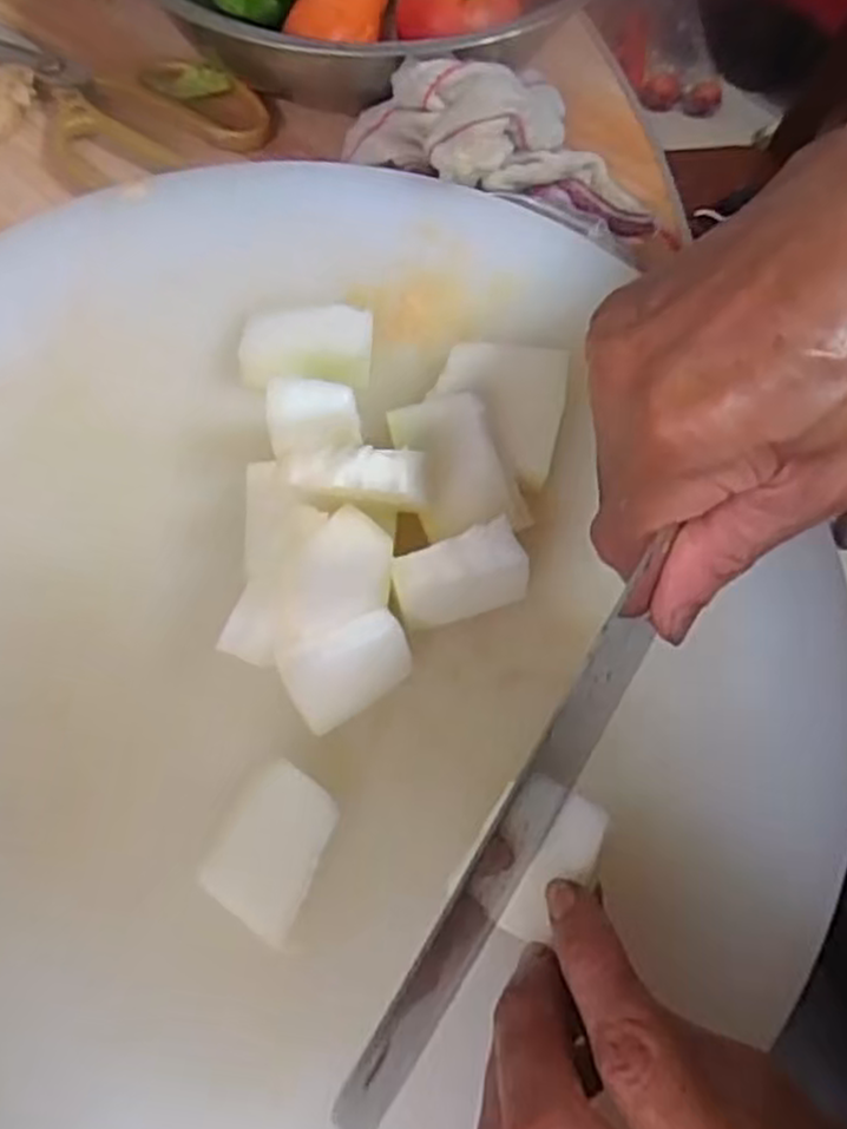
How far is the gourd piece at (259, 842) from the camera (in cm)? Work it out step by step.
Edge pixels: (312, 778), (234, 918)
Real size: about 5.0 cm
Size in pixels = sqrt((312 - 234)^2 + (918 - 778)^2) = 160 px
Focal length: about 890 px
Distance from the camera = focal length * real size / size in pixels = 890 * 5.0 / 160 = 27.8 cm
